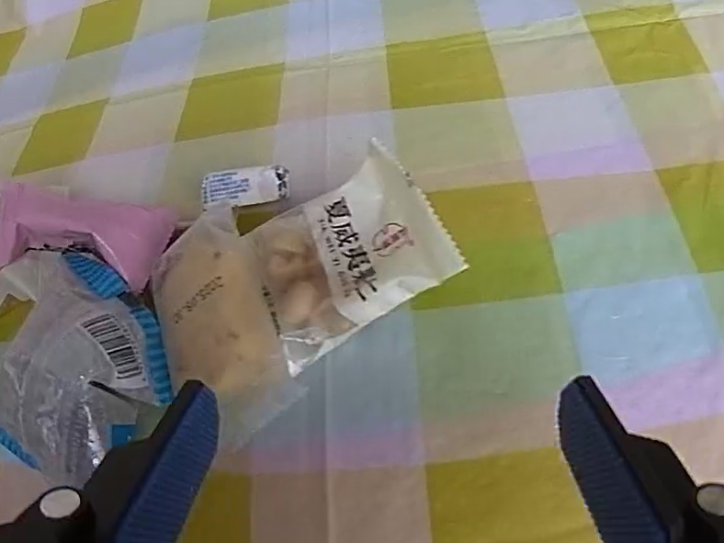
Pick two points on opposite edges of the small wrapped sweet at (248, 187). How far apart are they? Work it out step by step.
Actual size ~ 3.7 cm
Edge pixels: (201, 193), (289, 182)
Size in pixels = sqrt((289 - 201)**2 + (193 - 182)**2) = 89 px
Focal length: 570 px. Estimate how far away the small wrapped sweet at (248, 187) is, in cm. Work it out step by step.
Depth = focal length * actual size / size in pixels = 570 * 3.7 / 89 = 23.7 cm
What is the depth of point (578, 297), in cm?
19.8
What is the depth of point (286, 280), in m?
0.193
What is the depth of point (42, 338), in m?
0.162
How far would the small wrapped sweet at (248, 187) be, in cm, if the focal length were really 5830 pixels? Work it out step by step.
Depth = focal length * actual size / size in pixels = 5830 * 3.7 / 89 = 242.4 cm
